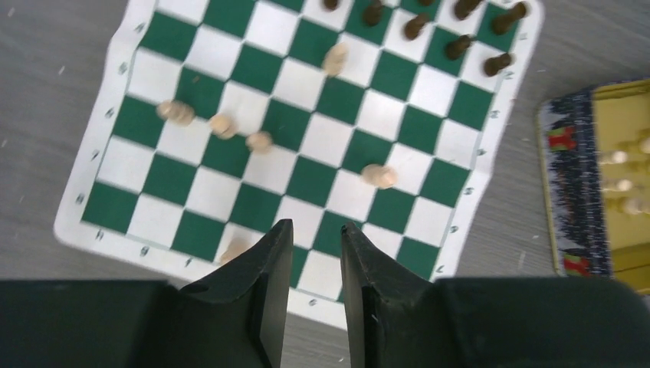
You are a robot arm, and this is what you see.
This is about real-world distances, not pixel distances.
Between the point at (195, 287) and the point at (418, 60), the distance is 27 centimetres.
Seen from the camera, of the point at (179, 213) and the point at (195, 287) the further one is the point at (179, 213).
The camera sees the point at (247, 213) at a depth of 28 centimetres.
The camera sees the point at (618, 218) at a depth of 31 centimetres.
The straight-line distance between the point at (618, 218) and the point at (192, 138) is 40 centimetres.
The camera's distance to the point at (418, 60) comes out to 29 centimetres.
